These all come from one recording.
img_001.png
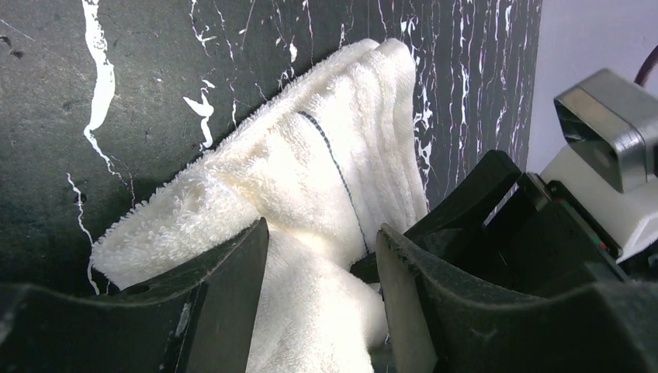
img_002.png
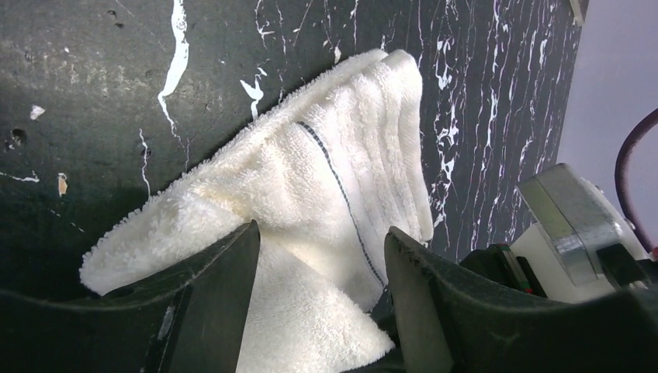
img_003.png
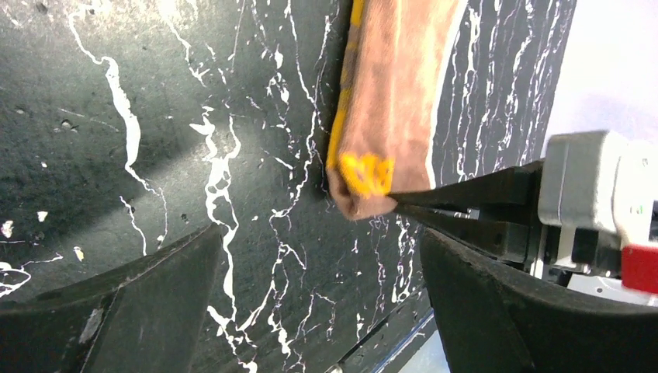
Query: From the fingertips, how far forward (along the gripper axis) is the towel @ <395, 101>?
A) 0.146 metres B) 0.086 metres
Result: A
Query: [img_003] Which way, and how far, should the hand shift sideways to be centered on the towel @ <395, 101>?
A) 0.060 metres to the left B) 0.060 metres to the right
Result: B
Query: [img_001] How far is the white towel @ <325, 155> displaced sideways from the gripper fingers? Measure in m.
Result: 0.003 metres to the right
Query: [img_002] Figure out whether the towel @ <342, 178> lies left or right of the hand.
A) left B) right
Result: B
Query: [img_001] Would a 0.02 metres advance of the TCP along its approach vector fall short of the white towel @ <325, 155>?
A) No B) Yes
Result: B
